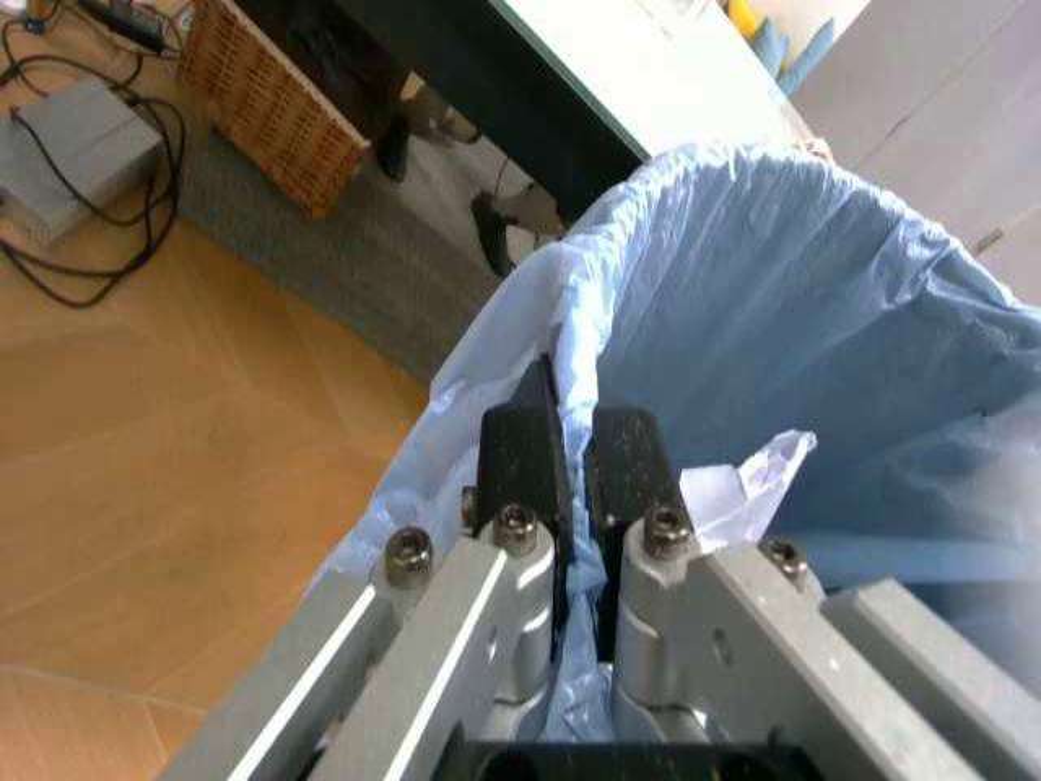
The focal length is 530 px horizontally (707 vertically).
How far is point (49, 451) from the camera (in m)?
0.702
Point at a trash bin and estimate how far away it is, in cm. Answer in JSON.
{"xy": [815, 300], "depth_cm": 20.5}
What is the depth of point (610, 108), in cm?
23.6
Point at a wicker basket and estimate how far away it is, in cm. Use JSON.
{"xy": [265, 104], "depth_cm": 89.8}
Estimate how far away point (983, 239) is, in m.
1.192
